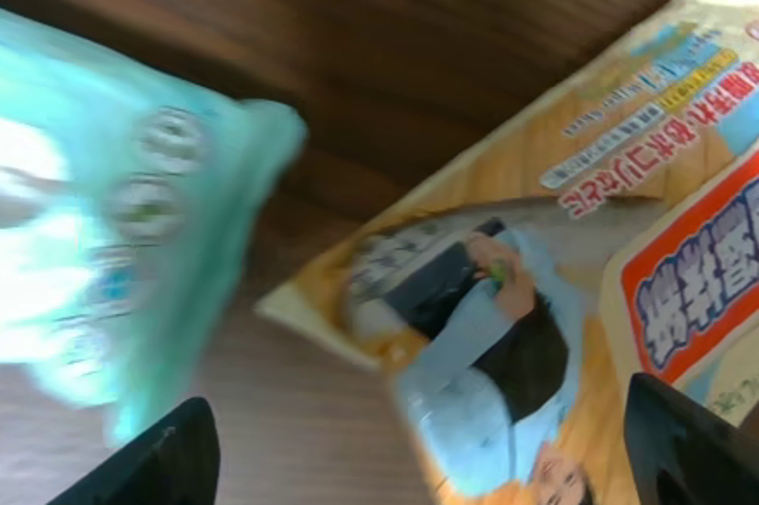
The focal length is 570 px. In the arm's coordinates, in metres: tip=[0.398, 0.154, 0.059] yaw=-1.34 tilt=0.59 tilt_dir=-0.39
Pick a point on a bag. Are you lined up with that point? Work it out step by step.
Bag: at (648, 235)
Spot straight below the gripper: (316, 364)
Gap right in the picture ≈ 0.064 m
Gap up in the picture ≈ 0.035 m
Picture right, in the arm's axes = (cos(yaw), sin(yaw)) = (cos(-1.34), sin(-1.34)) = (0.229, -0.973)
Picture up, in the arm's axes = (-sin(yaw), cos(yaw)) = (0.973, 0.229)
Move = gap right × picture right + gap up × picture up = 0.064 × (0.229, -0.973) + 0.035 × (0.973, 0.229) = (0.049, -0.054) m
New position = tip + move = (0.398, 0.154) + (0.049, -0.054) = (0.447, 0.100) m
Length of the move = √(0.049² + (-0.054)²) = 0.073 m
Lined up (within 0.02 m)? 0.073 ≥ 0.02, so no
